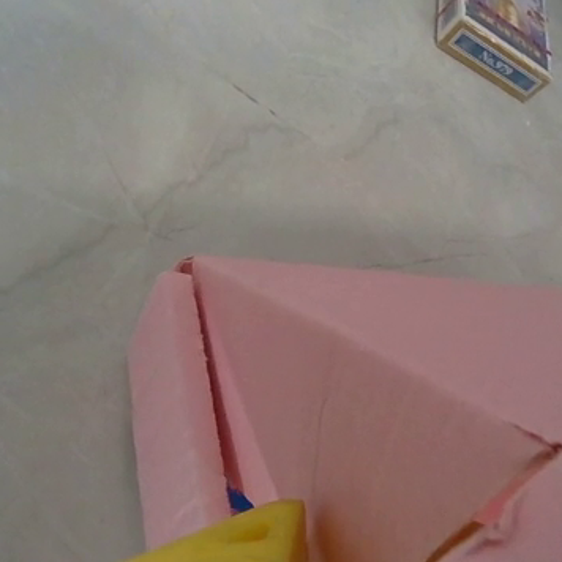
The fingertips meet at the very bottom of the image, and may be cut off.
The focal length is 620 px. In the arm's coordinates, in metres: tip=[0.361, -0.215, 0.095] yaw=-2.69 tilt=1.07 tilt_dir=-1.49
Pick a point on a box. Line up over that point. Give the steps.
Box: pixel (493, 16)
Where the gripper would land: (346, 536)
Error right in the image: about 0.113 m
Error up in the image: about 0.246 m
Image right, in the arm's axes = (cos(yaw), sin(yaw)) = (cos(-2.69), sin(-2.69)) = (-0.900, -0.436)
Image up, in the arm's axes = (-sin(yaw), cos(yaw)) = (0.436, -0.900)
Move = error right * image right + error up * image up = 0.113 * (-0.900, -0.436) + 0.246 * (0.436, -0.900) = (0.006, -0.271) m
Target = tip + move = (0.361, -0.215) + (0.006, -0.271) = (0.367, -0.486) m
Distance to move = sqrt(0.006^2 + (-0.271)^2) = 0.271 m
Lined up before the move (within 0.02 m)? 0.271 >= 0.02, so no
